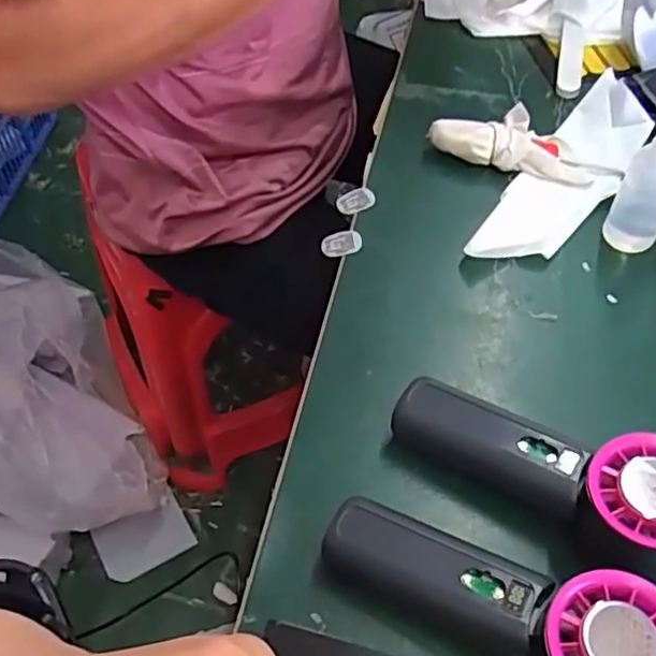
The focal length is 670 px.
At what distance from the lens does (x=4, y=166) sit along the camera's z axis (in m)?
1.433

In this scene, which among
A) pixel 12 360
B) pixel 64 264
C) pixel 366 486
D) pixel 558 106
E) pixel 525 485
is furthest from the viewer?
pixel 64 264

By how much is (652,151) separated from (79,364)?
0.876 meters

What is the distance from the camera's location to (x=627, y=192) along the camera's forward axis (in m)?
0.432

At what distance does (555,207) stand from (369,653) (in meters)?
0.319

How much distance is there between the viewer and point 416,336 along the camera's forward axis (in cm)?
40.9

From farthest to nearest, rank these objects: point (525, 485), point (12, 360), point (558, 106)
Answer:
point (12, 360) → point (558, 106) → point (525, 485)

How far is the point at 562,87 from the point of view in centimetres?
54.8

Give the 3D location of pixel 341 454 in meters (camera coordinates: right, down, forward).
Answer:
(0.008, 0.070, 0.361)

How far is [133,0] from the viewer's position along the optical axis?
18.72 inches

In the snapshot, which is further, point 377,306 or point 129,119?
point 129,119

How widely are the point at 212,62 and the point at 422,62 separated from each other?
175mm

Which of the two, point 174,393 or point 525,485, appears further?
point 174,393

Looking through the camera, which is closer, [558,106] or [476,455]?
[476,455]

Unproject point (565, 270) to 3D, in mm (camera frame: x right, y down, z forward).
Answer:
(157, -37, 440)

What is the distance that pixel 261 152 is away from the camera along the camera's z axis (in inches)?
25.47

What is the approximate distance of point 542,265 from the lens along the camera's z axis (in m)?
0.442

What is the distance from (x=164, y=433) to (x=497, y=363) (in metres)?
0.734

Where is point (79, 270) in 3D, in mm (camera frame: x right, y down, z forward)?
(-511, -114, 1428)

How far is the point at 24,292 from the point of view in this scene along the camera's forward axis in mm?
1004

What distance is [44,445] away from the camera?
911 mm

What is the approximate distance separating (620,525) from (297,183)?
0.479 m

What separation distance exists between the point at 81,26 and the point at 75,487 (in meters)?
0.658
